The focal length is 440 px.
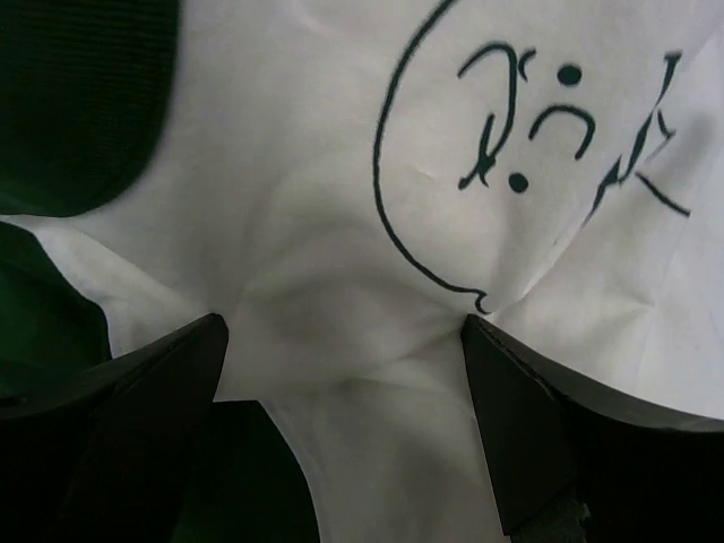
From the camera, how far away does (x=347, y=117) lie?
114mm

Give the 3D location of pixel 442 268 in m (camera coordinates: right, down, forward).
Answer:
(0.023, -0.003, 0.125)

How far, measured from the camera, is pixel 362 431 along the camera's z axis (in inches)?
5.71

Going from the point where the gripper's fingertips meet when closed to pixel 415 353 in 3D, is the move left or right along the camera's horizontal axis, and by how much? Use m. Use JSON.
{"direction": "right", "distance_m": 0.023}

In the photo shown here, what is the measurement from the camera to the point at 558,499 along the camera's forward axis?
0.080 m

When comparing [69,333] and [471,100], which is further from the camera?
[69,333]

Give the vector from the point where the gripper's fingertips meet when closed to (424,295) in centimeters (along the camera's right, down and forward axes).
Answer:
(2.5, -1.1, -1.9)

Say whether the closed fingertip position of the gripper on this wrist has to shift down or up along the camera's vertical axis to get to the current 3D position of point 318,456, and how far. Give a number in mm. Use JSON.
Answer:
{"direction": "down", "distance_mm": 43}

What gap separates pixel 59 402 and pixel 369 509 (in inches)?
4.16

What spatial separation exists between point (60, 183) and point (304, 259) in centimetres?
7.2

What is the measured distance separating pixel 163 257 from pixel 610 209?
5.19 inches

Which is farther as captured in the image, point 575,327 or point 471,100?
point 575,327

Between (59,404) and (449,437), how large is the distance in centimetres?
10.6

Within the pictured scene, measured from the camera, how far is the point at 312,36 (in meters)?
0.109

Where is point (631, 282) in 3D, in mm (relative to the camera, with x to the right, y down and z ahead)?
(79, 1, 129)

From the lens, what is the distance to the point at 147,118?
11.9cm

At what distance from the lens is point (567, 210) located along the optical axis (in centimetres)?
11.7

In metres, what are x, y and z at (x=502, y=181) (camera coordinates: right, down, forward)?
(0.037, -0.026, 0.117)

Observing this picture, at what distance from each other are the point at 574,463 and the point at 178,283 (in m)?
0.117

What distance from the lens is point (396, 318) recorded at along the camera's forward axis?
134 millimetres

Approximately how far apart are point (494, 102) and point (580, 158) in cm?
2.6

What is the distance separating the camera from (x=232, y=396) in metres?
0.141

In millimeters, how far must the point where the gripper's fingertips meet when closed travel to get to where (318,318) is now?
16

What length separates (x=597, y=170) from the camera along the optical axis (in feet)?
0.372
